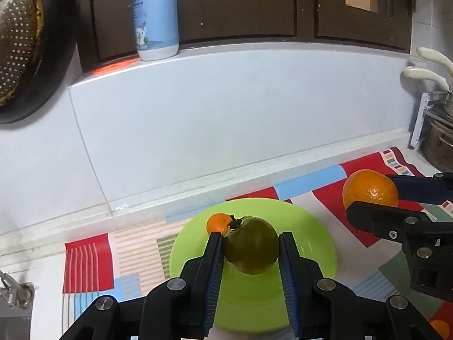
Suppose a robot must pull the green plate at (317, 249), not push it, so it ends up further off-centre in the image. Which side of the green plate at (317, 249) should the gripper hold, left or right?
right
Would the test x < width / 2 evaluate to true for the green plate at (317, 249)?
no
